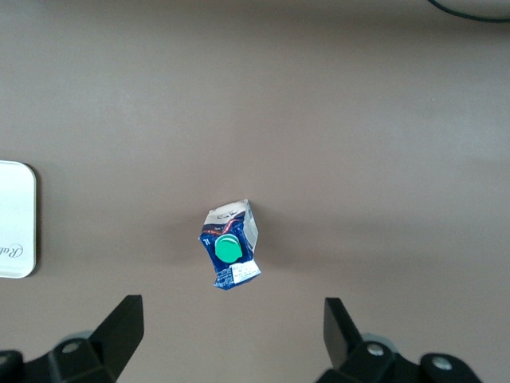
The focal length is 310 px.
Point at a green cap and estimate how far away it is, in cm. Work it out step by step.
Location: (227, 250)
Opposite edges: (228, 234), (228, 262)
Size in the image = 262 - 234 = 28 px
True size: about 3.5 cm
Distance = focal length * true size / size in the image = 310 * 3.5 / 28 = 38.8 cm
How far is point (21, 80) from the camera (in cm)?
54.2
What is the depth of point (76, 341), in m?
0.116
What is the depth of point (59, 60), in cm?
53.8
